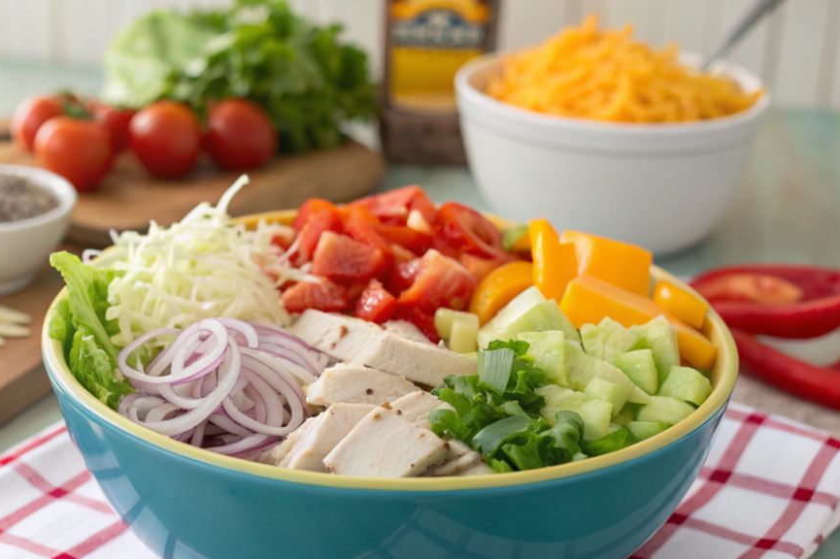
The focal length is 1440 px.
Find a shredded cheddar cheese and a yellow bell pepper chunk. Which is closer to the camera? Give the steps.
Shredded cheddar cheese: at (614, 80), depth ≈ 78.5 cm
Yellow bell pepper chunk: at (629, 314), depth ≈ 54.8 cm
Comparison: 54.8 < 78.5
Answer: yellow bell pepper chunk
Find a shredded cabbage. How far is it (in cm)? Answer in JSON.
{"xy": [195, 273], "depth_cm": 57.4}
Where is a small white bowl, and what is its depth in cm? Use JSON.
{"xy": [605, 164], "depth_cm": 76.2}
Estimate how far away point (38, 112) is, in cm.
89.0
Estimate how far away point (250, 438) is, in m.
0.505
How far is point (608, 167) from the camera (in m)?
0.762
